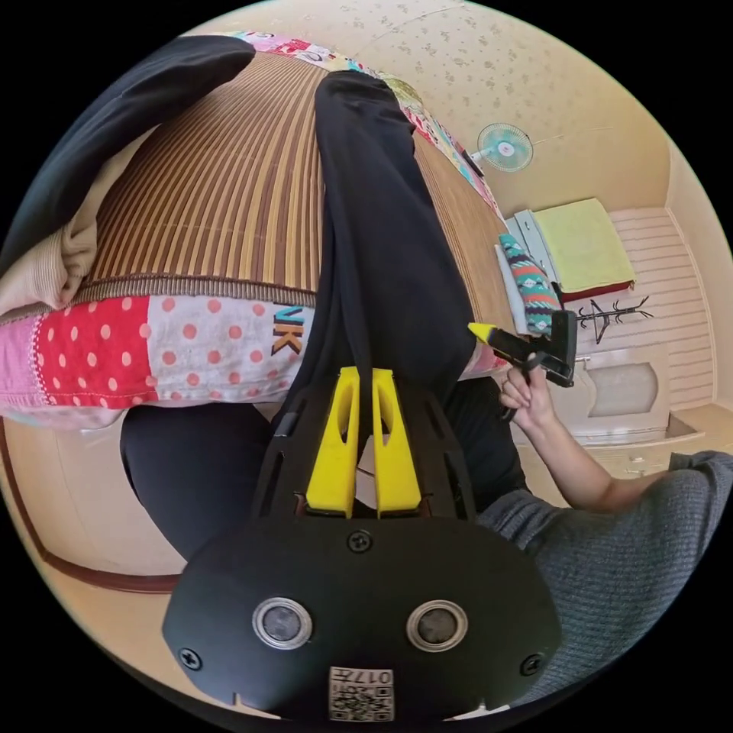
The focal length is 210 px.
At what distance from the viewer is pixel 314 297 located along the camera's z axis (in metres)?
0.176

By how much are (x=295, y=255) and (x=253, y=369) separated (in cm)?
10.4

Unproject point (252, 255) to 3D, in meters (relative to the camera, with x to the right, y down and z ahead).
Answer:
(-0.093, -0.092, 0.140)

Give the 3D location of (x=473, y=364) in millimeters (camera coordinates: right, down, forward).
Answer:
(216, -16, 420)

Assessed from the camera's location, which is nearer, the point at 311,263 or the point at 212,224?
the point at 212,224

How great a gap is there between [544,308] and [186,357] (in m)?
0.926

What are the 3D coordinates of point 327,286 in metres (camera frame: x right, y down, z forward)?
(-0.036, -0.074, 0.175)

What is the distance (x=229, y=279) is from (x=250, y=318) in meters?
0.033

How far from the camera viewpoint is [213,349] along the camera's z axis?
13.0 cm

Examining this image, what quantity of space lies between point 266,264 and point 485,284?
59.1cm

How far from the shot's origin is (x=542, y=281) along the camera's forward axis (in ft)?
1.982

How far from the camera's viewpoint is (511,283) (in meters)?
0.676

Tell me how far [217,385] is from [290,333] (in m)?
0.073

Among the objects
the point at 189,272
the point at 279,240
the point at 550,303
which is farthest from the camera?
the point at 550,303

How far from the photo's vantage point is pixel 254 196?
14.1 centimetres

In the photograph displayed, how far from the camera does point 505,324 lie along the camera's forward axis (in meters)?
0.611

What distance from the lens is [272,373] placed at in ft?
0.557

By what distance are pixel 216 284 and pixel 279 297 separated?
0.163 ft

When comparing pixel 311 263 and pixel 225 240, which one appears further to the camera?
pixel 311 263

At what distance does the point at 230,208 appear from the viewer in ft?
0.417

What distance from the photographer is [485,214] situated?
2.422 feet

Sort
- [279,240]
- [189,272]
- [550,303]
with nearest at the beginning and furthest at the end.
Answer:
[189,272], [279,240], [550,303]

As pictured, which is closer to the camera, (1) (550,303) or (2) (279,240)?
(2) (279,240)
